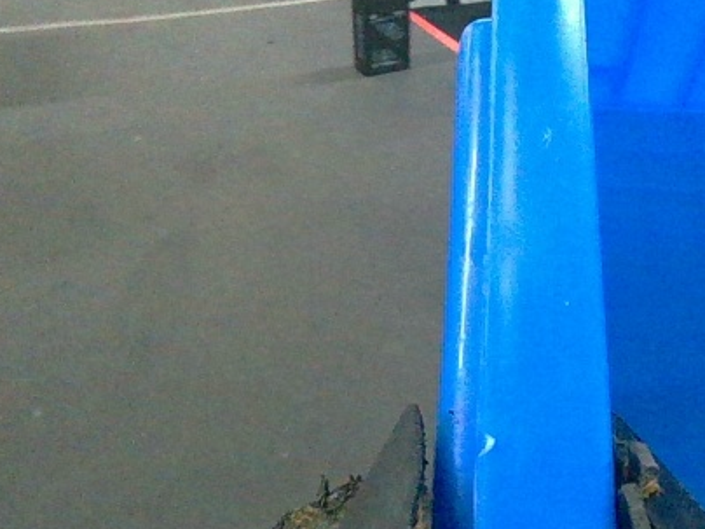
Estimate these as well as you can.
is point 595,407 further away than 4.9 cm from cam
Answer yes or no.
yes
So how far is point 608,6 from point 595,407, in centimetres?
about 20 cm
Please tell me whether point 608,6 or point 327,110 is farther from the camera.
point 327,110
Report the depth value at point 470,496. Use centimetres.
about 8 cm
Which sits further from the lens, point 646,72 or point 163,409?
point 163,409
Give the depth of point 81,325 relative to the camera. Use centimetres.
about 60 cm
